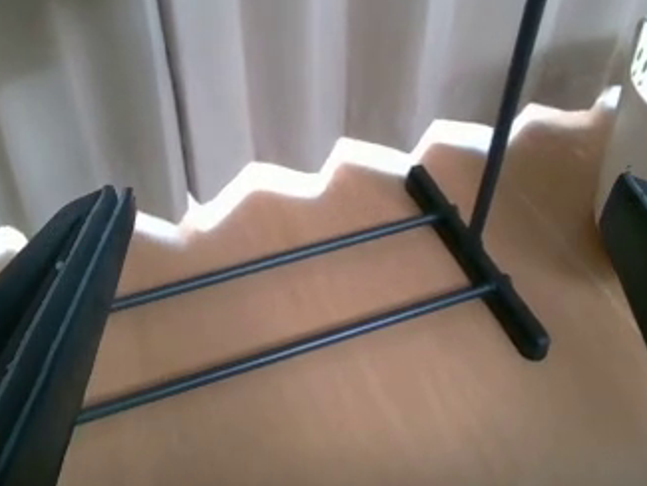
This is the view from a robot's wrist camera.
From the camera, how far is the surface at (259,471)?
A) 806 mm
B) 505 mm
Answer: A
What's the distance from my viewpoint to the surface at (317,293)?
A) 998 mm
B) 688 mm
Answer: A
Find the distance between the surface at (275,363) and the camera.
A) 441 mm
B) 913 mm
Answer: B
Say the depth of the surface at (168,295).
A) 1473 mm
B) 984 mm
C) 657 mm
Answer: B
